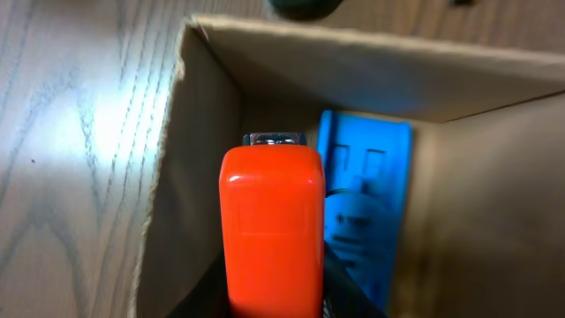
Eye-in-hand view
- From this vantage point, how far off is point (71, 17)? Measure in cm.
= 20.0
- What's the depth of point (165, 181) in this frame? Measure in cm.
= 9.8
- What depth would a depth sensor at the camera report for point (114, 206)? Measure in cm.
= 19.7
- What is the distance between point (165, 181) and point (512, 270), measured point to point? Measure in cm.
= 13.9
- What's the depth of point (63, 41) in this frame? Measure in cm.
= 20.0
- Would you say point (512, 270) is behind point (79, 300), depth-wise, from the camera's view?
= no
